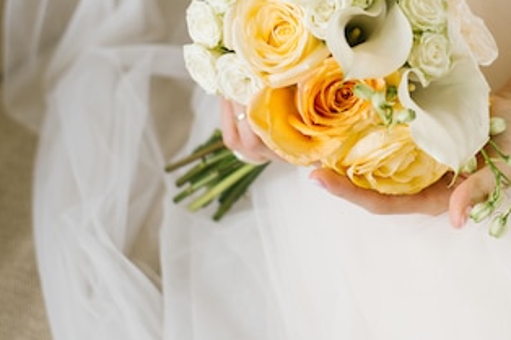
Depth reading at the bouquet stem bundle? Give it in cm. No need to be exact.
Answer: ~109 centimeters
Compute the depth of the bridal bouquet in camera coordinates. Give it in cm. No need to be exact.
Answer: ~74 centimeters
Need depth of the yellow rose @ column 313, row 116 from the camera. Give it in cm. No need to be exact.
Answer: ~79 centimeters
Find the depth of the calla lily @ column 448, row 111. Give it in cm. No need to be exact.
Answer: ~77 centimeters
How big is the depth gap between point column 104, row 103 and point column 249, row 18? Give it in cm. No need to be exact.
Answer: ~42 centimeters
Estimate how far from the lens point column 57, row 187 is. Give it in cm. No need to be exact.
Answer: ~114 centimeters
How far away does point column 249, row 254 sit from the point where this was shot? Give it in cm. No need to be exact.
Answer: ~102 centimeters
